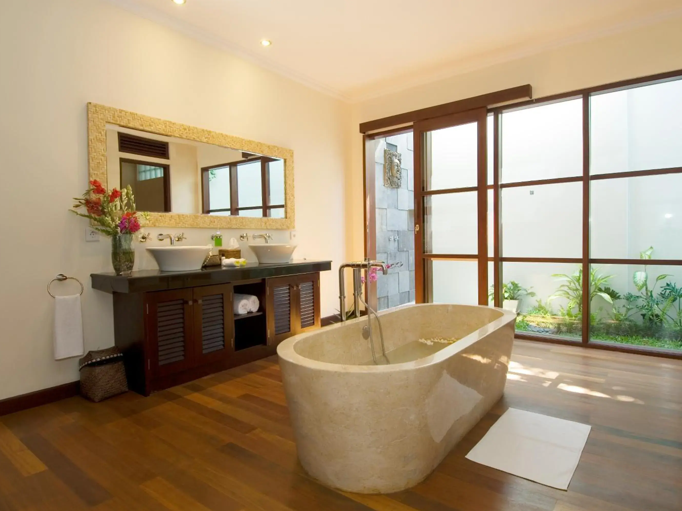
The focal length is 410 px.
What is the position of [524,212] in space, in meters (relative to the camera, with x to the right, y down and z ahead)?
(1.87, -0.44, 4.17)

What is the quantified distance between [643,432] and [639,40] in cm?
320

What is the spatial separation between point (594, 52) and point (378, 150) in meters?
2.54

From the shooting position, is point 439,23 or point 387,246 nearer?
point 439,23

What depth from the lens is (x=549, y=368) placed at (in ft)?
10.5

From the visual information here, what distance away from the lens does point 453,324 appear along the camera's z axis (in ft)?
10.3

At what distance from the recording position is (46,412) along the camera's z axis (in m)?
2.50

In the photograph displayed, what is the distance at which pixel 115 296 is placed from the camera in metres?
2.93

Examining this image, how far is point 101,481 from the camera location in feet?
5.77

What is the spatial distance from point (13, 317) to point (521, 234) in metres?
4.28

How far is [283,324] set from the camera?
3.72m

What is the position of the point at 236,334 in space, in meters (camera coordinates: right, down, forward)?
(-0.95, 0.72, 3.67)

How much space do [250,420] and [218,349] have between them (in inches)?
36.7

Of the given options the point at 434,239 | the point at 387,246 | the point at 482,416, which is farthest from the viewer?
the point at 387,246

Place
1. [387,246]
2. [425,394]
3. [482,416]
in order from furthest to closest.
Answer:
[387,246] → [482,416] → [425,394]

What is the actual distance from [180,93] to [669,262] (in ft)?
14.3

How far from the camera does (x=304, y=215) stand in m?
4.56

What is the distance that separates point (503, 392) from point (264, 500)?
5.76ft

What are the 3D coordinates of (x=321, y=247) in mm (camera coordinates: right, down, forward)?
(-230, -100, 4794)

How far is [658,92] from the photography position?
3.52 metres

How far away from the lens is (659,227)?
354 cm

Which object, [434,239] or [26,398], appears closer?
[26,398]
